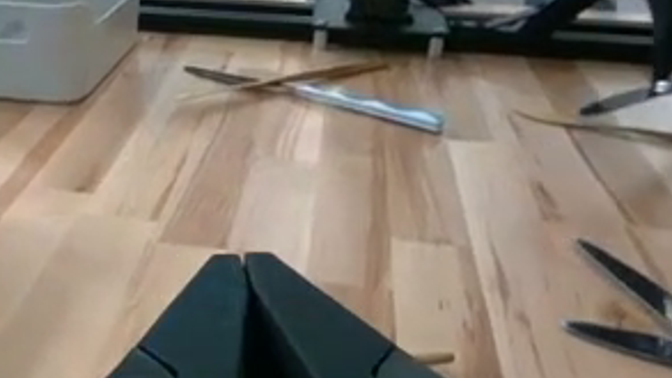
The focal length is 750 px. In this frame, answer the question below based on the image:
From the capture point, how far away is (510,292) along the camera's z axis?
401mm

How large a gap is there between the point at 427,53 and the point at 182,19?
243mm

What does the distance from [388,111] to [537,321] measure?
0.788 ft

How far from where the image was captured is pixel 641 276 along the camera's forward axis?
0.42 meters

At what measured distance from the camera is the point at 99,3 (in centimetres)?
69.6

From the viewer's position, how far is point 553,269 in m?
0.42

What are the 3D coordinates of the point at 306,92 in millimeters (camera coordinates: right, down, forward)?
(-26, -79, 610)

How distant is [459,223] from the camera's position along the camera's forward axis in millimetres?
457

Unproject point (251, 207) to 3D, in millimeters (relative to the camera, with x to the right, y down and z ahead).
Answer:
(-52, 11, 449)

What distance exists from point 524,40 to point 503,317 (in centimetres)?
42.1

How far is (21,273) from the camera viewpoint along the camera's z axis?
36.4 centimetres

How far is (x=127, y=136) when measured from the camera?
0.52 meters

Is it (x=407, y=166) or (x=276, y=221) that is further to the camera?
(x=407, y=166)

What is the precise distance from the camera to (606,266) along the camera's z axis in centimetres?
42.9

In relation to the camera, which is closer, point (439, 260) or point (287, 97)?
point (439, 260)

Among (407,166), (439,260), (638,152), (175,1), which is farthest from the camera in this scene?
(175,1)

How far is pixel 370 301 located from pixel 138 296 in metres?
0.11

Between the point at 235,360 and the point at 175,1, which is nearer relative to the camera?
the point at 235,360

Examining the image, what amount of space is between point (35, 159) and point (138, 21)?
0.30 metres

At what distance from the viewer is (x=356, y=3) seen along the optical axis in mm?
734

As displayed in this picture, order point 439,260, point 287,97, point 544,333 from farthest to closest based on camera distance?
point 287,97 → point 439,260 → point 544,333

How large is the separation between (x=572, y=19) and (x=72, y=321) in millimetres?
563

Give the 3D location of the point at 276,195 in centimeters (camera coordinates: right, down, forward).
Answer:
(-3.8, 0.4, 46.3)
